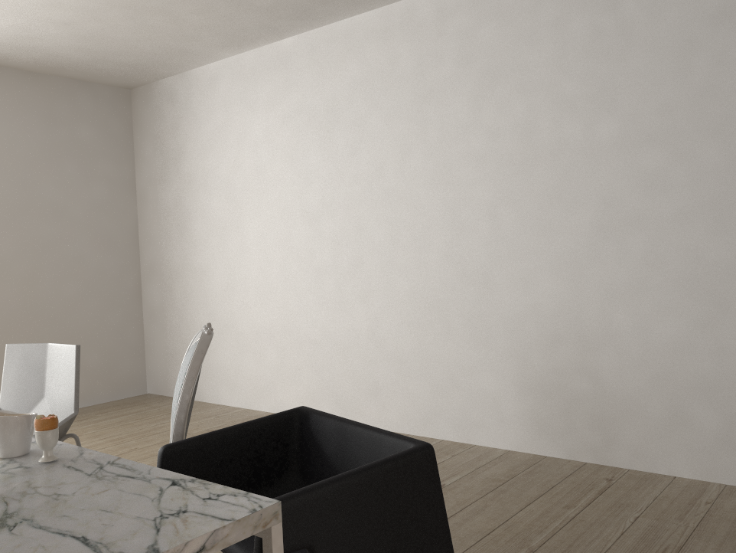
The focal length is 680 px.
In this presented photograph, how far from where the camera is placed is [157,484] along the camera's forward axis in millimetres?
1329

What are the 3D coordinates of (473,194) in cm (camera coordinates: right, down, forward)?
(54, -42, 345)

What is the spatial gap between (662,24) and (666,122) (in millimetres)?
408

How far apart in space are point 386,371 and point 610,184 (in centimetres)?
160

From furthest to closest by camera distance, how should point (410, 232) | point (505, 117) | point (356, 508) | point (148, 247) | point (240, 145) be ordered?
1. point (148, 247)
2. point (240, 145)
3. point (410, 232)
4. point (505, 117)
5. point (356, 508)

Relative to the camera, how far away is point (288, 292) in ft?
14.2

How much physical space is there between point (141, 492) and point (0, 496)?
0.90 ft

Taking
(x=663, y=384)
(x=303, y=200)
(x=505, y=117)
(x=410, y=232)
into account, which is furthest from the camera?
(x=303, y=200)

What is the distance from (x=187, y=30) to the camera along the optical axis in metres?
3.99

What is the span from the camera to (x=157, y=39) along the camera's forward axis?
4.13m

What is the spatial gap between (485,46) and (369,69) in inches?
29.0

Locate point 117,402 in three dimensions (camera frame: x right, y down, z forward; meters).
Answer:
(-1.86, 0.93, 5.05)

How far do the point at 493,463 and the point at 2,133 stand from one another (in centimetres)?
378

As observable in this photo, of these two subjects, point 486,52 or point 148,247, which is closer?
point 486,52

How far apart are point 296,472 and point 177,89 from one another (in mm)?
3773

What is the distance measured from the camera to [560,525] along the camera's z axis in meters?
2.46

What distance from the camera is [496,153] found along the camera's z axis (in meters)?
3.36

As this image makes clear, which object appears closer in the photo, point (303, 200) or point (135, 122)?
point (303, 200)

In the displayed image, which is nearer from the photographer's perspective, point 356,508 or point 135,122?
point 356,508

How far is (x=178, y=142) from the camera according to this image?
4.94 m

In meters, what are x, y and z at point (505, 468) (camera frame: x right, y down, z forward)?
(0.63, 0.88, 3.12)

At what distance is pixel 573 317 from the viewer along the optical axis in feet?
10.4

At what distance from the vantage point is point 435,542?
1492 mm
